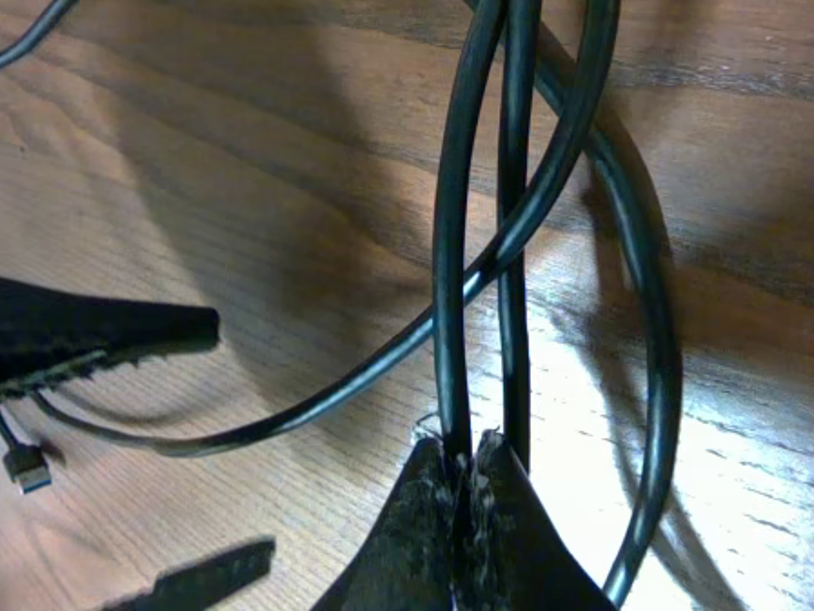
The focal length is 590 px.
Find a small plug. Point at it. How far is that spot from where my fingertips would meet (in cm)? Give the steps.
Where the fingertips would meet: at (451, 497), depth ~ 9.5 cm
Small plug: at (28, 468), depth ~ 27.4 cm
Forward = object depth - fingertip depth = 27.4 - 9.5 = 17.9 cm
Right of the fingertips ~ -19.9 cm
Down from the fingertips ~ 5.3 cm
Distance = sqrt(forward**2 + right**2 + down**2) = sqrt(17.9**2 + (-19.9)**2 + 5.3**2) = 27.3 cm
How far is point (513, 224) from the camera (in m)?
0.099
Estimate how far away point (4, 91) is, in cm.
22.5
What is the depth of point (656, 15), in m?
0.093
